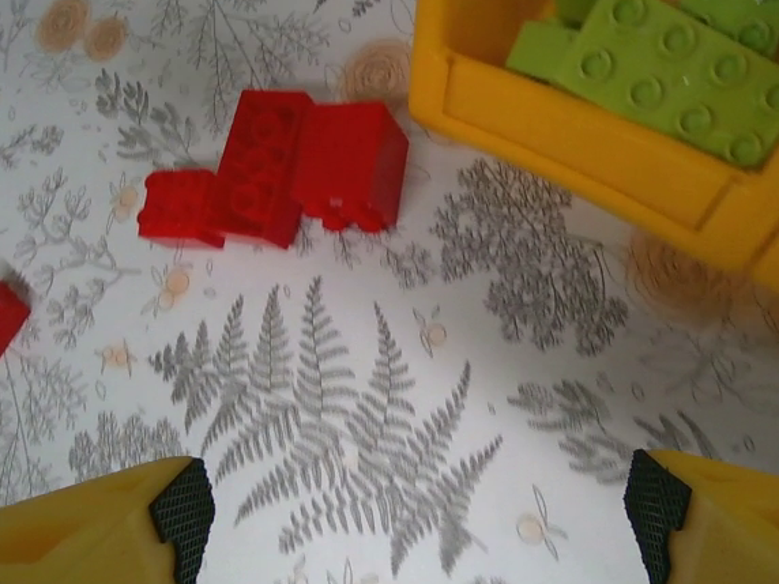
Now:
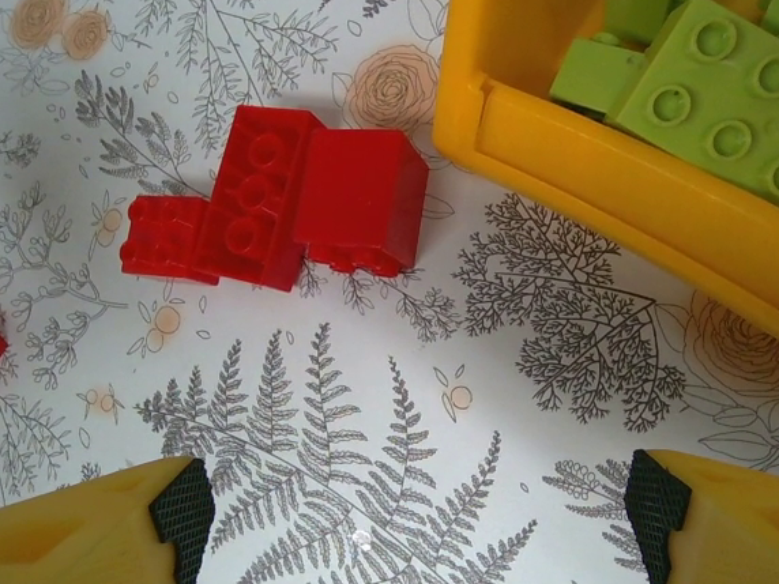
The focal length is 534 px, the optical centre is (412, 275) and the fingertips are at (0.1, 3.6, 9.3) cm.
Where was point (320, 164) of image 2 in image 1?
[314, 134]
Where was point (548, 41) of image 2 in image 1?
[505, 25]
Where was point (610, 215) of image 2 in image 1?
[554, 161]
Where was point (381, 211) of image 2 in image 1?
[365, 169]
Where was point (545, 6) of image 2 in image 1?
out of view
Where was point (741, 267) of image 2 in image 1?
[658, 197]
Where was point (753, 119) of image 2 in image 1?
[662, 75]
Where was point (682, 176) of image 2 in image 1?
[609, 123]
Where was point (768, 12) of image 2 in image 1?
out of view
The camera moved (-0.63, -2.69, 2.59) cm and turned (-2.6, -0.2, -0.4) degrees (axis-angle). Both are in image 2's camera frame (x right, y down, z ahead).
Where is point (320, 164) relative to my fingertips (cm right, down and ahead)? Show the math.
Match in image 1: (314, 134)
Lens distortion: small
Without the rotation = (314, 134) rotated by (2.6, 0.2, 0.4) degrees = (316, 107)
Shift in y = 107 - 164 = -57 px
Pixels from centre = 107 - 275 = -168 px
Depth = (focal length * move down - pixels from centre * move ahead) / shift = (534 * (-2.69) - (-168) * 2.59) / (-57) = (-1436.46 - (-435.12)) / (-57) = -1001.34 / (-57) = 17.6 cm
Right of the camera = (x - centre x) * depth / focal length = (320 - 412) * 17.6 / 534 = -3.0 cm
Down from the camera = (y - centre y) * depth / focal length = (164 - 275) * 17.6 / 534 = -3.7 cm
Offset = (right, down, depth) - fingertips = (-3.0, -3.7, 17.6) - (0.1, 3.6, 9.3) = (-3.1, -7.3, 8.3) cm
Between the fingers? no
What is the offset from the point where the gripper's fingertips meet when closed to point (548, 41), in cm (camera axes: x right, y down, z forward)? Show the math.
Match in image 1: (505, 25)
Lens distortion: small
Without the rotation = (505, 25) rotated by (2.6, 0.2, 0.4) degrees = (511, -5)
Shift in y = -5 - 41 = -46 px
Pixels from centre = -5 - 275 = -280 px
Depth = (focal length * move down - pixels from centre * move ahead) / shift = (534 * (-2.69) - (-280) * 2.59) / (-46) = (-1436.46 - (-725.2)) / (-46) = -711.26 / (-46) = 15.5 cm
Right of the camera = (x - centre x) * depth / focal length = (548 - 412) * 15.5 / 534 = 3.9 cm
Down from the camera = (y - centre y) * depth / focal length = (41 - 275) * 15.5 / 534 = -6.8 cm
Offset = (right, down, depth) - fingertips = (3.9, -6.8, 15.5) - (0.1, 3.6, 9.3) = (3.8, -10.4, 6.2) cm
Between the fingers? no
